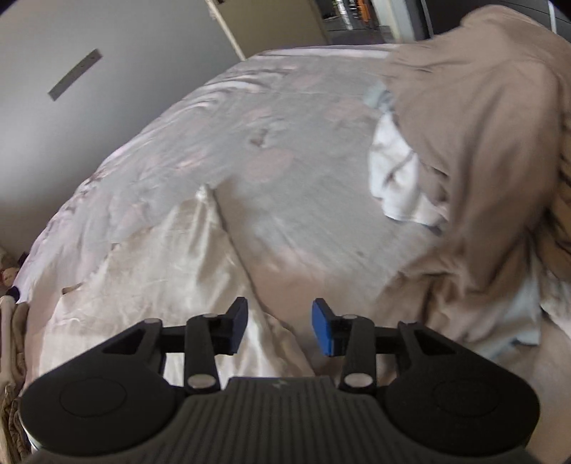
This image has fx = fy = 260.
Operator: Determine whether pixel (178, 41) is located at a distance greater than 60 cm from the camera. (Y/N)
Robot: Y
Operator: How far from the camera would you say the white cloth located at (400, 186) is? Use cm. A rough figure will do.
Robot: 21 cm
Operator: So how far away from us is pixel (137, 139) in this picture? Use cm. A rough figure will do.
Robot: 85 cm
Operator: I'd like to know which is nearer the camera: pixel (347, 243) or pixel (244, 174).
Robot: Pixel (347, 243)
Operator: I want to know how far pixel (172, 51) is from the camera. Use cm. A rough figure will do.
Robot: 131 cm
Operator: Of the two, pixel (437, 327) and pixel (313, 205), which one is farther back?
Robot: Pixel (313, 205)
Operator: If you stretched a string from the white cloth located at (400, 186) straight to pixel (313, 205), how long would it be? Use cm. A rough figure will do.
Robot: 9 cm
